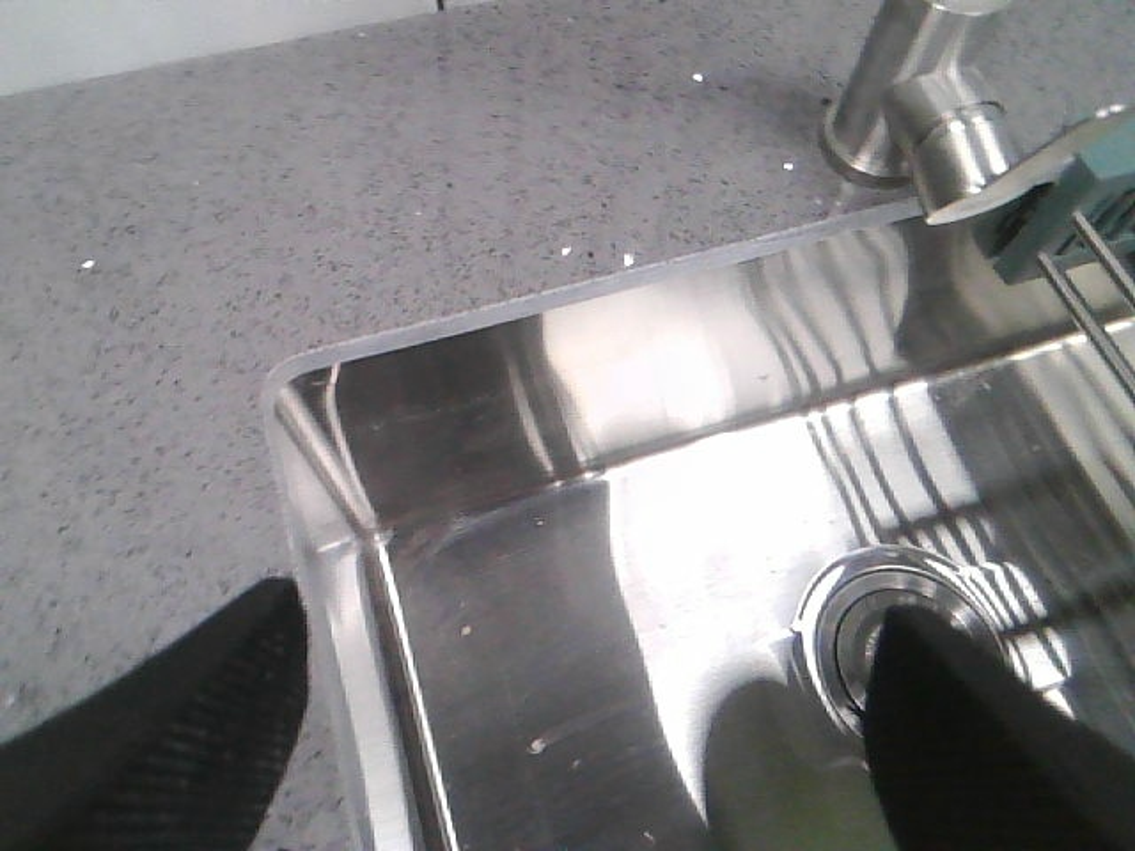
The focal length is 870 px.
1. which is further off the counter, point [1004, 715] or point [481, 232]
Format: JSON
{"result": "point [1004, 715]"}
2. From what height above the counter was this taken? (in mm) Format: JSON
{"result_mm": 308}
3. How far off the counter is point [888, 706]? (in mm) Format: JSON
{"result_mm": 197}
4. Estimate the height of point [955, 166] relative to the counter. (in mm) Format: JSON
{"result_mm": 47}
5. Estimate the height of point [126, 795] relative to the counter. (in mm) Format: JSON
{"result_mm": 228}
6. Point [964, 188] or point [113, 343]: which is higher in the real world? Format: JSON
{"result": "point [964, 188]"}
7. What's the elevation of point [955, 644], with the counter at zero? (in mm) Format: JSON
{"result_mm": 210}
